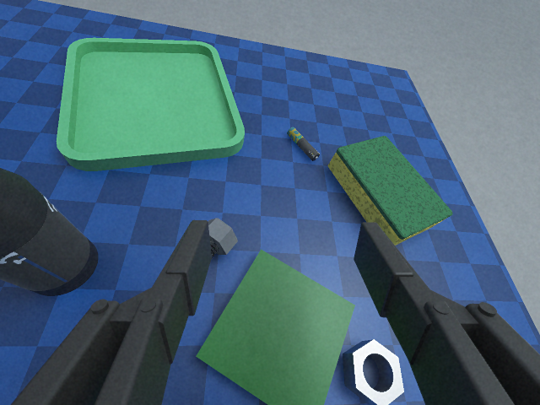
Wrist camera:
Question: Please give the horizontal and the vertical move that line up the jaws with the tile near (x=279, y=335). Answer in centimeters. Answer in JSON. Use signs: + is left and down.
Answer: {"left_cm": 0.1, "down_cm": 7.7}

Question: End effector frame, image vertical: up or down toward the nut? Answer in JSON.
Answer: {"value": "down"}

Question: Euclidean distance, fingertips → the bottle, in centimeters? Answer in JSON.
Answer: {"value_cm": 12.1}

Question: In a straight line, how far is the battery from the fingertips, in centimeters? Answer in JSON.
Answer: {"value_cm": 16.1}

